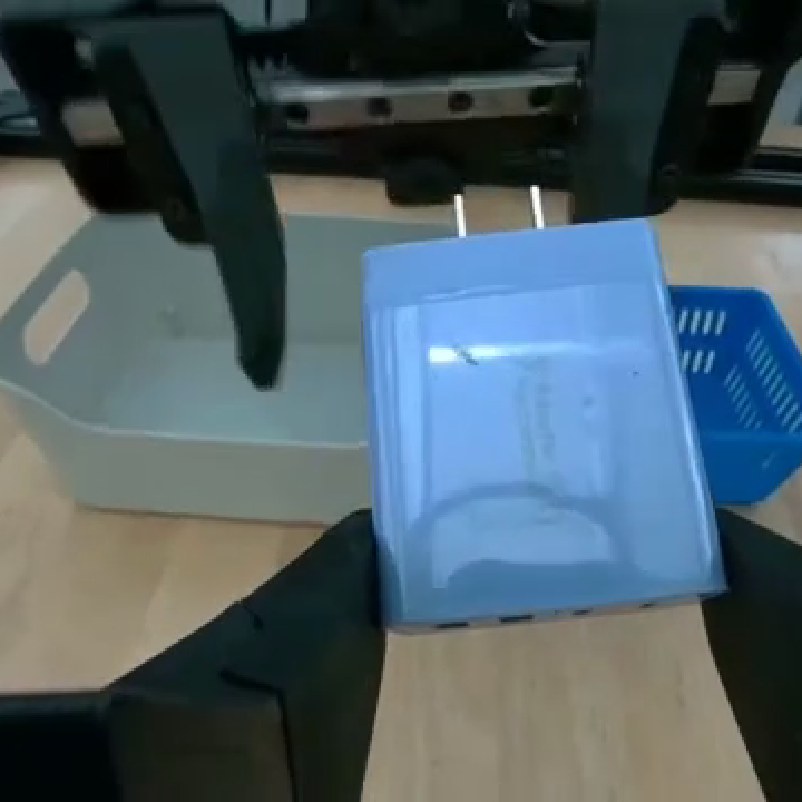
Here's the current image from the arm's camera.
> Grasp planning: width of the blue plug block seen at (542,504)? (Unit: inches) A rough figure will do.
Width-wise, the blue plug block seen at (542,504) comes in at 2 inches.
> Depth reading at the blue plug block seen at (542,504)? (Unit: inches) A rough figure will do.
Judging by eye, the blue plug block seen at (542,504) is 4 inches from the camera.
